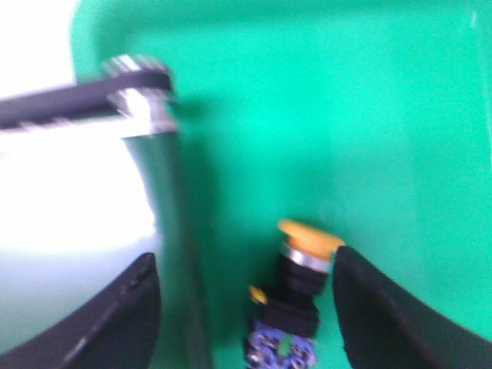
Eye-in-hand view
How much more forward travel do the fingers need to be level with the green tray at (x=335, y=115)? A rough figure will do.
14 cm in the pointing direction.
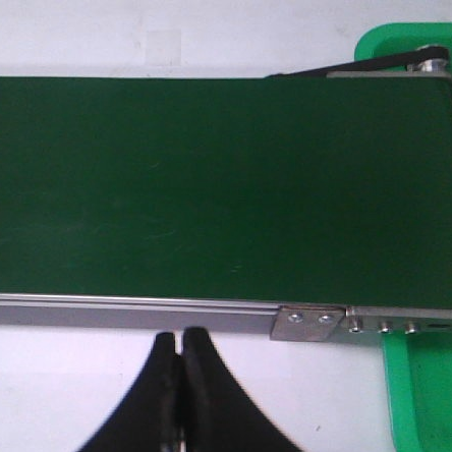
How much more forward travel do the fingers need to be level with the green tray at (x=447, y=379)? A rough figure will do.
16 cm in the pointing direction.
